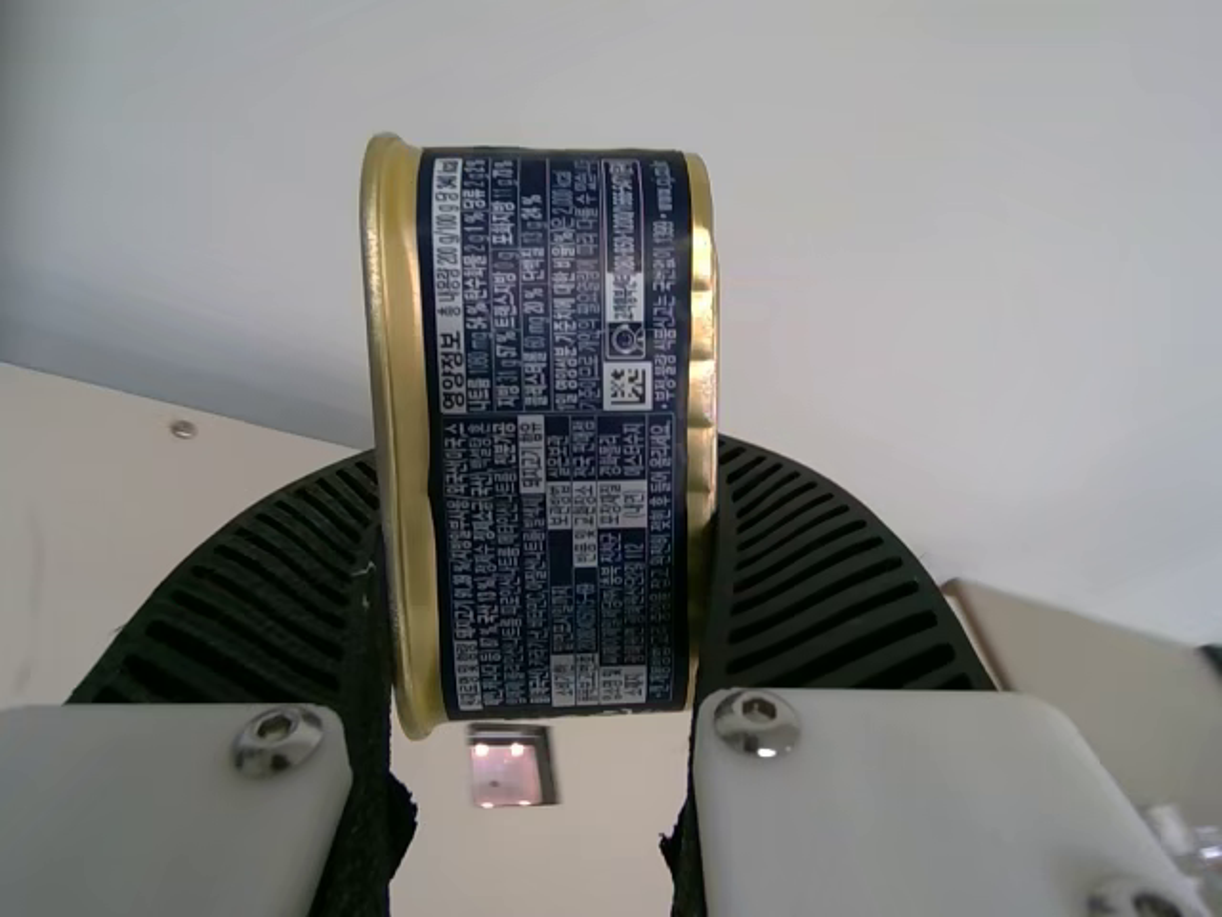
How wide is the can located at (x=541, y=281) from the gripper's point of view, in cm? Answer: 4.7 centimetres
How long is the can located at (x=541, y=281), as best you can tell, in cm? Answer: 8.1 centimetres
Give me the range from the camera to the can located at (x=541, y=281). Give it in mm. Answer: 99 millimetres
